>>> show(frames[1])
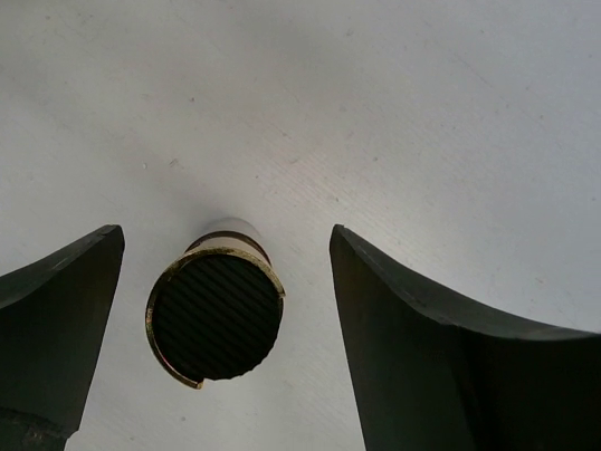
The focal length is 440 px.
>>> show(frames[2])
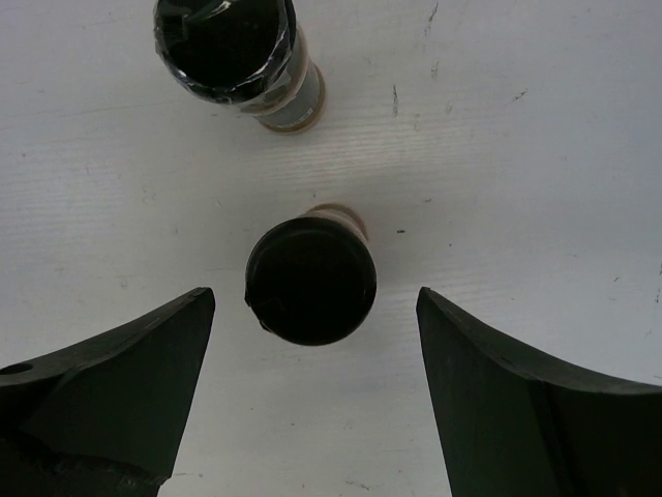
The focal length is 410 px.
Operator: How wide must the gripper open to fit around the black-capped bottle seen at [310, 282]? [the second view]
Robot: ~4.0 centimeters
